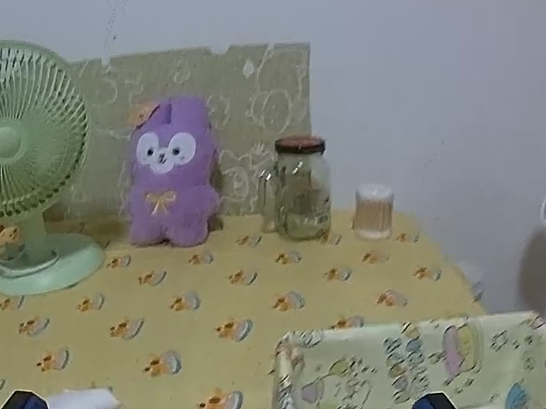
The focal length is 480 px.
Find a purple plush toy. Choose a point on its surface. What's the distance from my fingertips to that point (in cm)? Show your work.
Where the fingertips would meet: pixel (232, 398), depth ≈ 12.9 cm
Purple plush toy: pixel (174, 200), depth ≈ 67.0 cm
Forward = object depth - fingertip depth = 67.0 - 12.9 = 54.1 cm
Right of the fingertips ≈ -7.8 cm
Down from the fingertips ≈ -13.1 cm
Total distance = sqrt(forward^2 + right^2 + down^2) = sqrt(54.1^2 + (-7.8)^2 + (-13.1)^2) = 56.2 cm
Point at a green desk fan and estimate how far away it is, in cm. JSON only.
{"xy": [2, 127], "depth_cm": 45.8}
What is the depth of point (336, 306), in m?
0.52
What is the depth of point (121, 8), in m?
0.65
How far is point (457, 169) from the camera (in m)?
0.75
